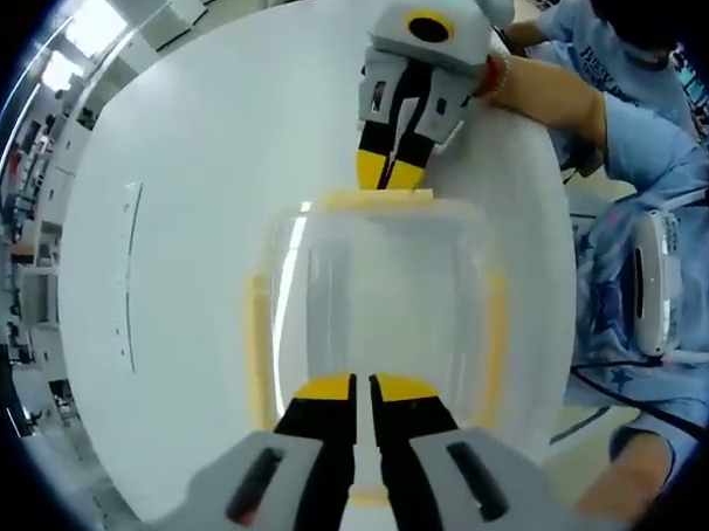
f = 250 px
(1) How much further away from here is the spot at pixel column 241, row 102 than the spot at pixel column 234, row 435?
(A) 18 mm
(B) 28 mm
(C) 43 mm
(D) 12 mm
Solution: (C) 43 mm
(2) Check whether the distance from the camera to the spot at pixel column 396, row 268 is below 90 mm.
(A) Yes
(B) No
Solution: (B) No
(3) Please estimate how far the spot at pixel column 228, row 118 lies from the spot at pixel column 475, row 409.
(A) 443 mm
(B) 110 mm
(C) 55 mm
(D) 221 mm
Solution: (A) 443 mm
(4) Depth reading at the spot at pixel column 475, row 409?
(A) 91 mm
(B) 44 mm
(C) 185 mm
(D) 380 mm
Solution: (C) 185 mm
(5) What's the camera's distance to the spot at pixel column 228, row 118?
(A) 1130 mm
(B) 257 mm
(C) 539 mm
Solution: (B) 257 mm
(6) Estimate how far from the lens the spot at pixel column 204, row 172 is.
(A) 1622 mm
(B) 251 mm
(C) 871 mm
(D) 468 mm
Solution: (B) 251 mm
